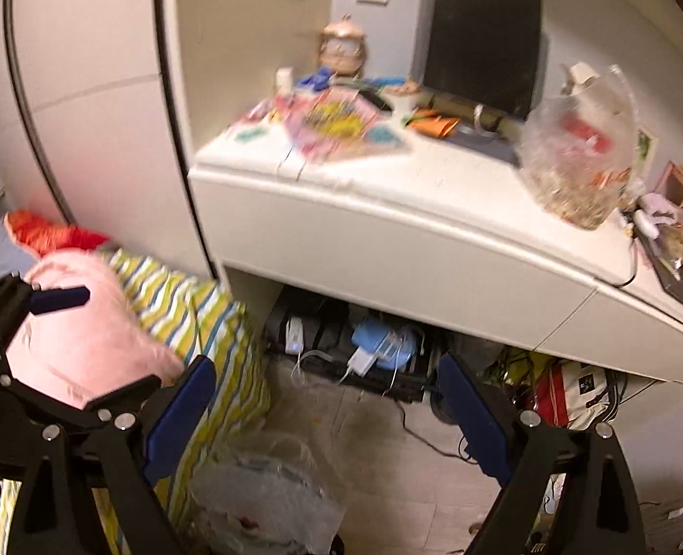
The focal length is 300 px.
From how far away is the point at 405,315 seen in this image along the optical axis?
444 millimetres

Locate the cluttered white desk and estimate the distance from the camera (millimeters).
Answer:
(378, 230), 340 millimeters

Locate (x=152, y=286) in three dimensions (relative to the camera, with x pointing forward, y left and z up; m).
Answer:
(0.609, 0.449, -0.020)

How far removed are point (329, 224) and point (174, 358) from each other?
0.371 meters

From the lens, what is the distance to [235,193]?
1.166 feet

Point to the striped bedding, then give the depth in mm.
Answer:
[212, 327], 559 mm

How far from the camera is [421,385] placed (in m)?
0.772

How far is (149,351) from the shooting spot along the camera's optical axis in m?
0.427

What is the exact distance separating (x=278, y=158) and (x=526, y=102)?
1.480 ft

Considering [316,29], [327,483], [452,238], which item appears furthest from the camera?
[327,483]

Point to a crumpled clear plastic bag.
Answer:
(266,503)

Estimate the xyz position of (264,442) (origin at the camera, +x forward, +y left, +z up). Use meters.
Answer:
(0.597, 0.174, -0.383)

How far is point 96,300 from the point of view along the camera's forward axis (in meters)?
0.421

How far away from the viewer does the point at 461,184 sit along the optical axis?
13.78 inches

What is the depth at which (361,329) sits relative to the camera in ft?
2.421

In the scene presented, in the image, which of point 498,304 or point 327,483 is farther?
point 327,483

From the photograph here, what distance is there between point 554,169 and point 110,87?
739mm

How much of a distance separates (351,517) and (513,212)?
2.899 feet

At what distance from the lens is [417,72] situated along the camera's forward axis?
0.413 meters

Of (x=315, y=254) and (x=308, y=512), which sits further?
(x=308, y=512)
